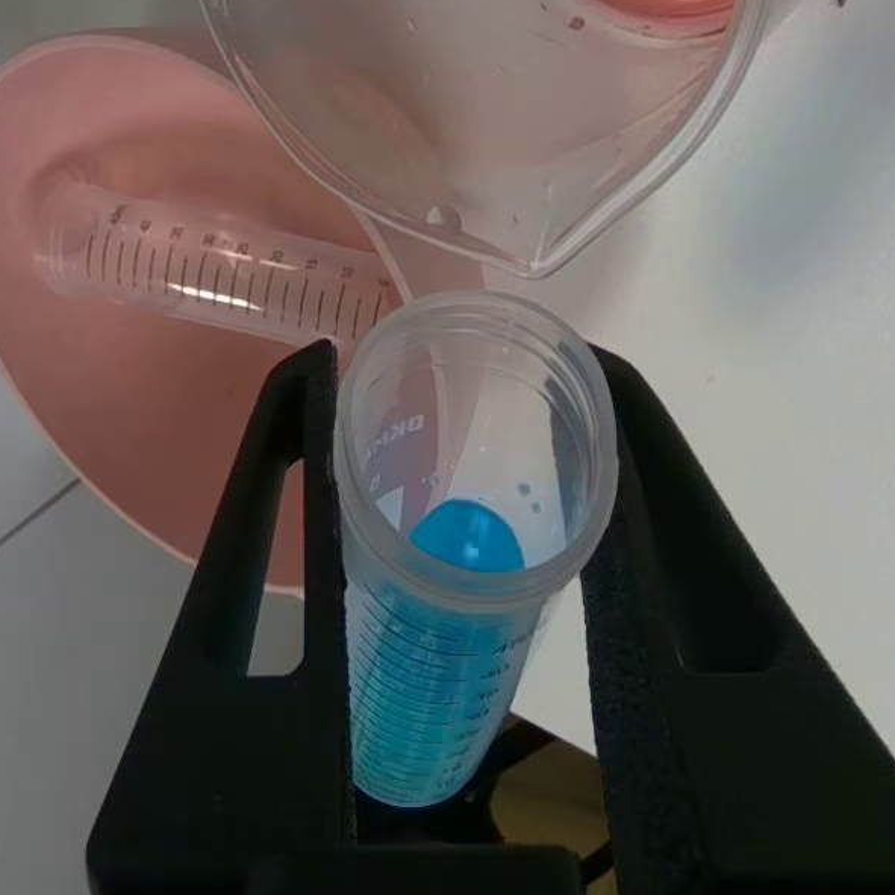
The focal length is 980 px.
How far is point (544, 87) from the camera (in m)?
0.23
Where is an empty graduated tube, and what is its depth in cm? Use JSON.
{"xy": [214, 271], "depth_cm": 25.7}
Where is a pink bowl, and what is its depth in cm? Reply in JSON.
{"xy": [126, 402], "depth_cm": 30.3}
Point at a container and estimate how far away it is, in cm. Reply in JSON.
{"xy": [503, 68], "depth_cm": 23.4}
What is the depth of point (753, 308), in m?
0.24
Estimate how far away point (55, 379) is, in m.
0.29
